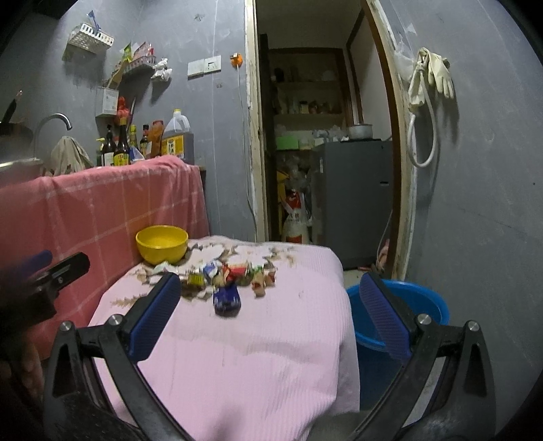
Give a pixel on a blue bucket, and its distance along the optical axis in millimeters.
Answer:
(423, 301), 381 millimeters

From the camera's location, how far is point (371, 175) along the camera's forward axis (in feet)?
3.860

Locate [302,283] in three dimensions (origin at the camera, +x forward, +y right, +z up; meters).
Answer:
(0.354, 0.061, -0.120)

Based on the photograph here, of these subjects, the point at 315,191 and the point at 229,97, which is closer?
the point at 229,97

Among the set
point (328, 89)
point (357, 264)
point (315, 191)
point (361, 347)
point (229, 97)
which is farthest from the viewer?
point (328, 89)

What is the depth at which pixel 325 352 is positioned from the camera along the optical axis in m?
0.213

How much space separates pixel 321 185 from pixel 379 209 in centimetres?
42.0

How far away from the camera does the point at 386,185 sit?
1.181 meters

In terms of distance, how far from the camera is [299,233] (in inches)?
72.14

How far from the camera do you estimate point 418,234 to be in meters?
0.841

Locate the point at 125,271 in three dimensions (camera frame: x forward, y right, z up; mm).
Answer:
(408, -346, -135)

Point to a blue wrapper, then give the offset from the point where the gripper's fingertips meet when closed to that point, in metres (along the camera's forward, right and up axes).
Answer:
[226,299], offset (0.191, -0.069, -0.100)

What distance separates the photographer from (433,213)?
761mm

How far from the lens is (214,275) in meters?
0.386

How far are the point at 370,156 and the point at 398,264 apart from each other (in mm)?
671

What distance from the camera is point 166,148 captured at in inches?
28.75

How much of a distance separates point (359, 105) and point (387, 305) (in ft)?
7.005

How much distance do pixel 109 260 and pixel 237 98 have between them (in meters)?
0.795

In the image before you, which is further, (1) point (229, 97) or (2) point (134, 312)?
(1) point (229, 97)
